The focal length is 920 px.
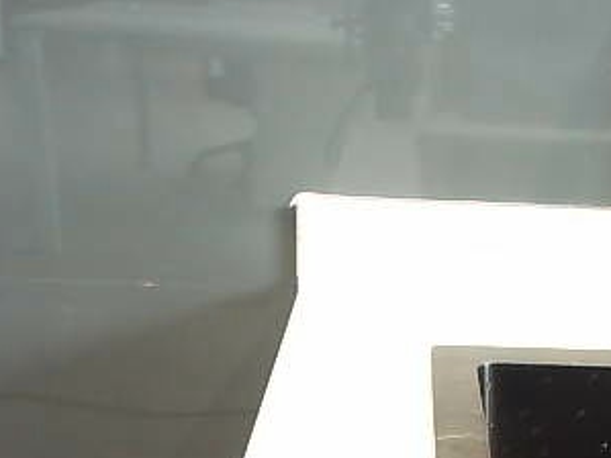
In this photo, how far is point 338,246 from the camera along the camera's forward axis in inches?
24.42

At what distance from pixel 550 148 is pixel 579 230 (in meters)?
0.057

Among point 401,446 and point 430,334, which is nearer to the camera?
point 401,446

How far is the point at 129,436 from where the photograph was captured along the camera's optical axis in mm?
691

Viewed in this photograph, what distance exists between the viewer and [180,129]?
0.625m

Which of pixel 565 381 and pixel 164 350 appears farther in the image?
pixel 164 350

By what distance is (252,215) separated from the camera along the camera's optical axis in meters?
0.636

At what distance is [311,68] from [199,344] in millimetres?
208

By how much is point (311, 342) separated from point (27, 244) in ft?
0.767

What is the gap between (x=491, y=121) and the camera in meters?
0.601

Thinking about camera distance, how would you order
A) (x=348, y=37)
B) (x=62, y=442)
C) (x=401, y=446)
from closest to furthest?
(x=401, y=446) → (x=348, y=37) → (x=62, y=442)

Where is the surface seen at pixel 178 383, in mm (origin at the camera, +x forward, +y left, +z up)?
(676, 89, -110)

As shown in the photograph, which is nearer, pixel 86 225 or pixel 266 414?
pixel 266 414

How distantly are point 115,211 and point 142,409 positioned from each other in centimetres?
14.6

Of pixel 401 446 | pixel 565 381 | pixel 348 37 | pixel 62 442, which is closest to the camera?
pixel 401 446

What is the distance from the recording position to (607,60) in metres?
0.582

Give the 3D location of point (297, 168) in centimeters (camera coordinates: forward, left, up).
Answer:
(62.4, 0.5, 3.9)

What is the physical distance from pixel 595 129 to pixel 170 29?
27.6 cm

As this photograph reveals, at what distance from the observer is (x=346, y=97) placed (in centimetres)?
60.8

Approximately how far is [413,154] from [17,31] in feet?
0.829

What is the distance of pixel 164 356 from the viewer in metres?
0.671

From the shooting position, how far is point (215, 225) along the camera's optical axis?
2.102 ft

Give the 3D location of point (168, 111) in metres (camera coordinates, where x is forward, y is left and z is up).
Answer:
(0.623, 0.085, 0.074)
